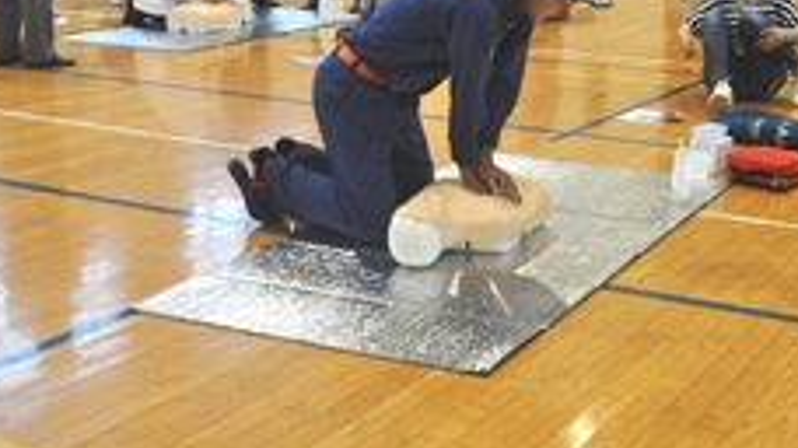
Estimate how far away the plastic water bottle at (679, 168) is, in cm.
515.0
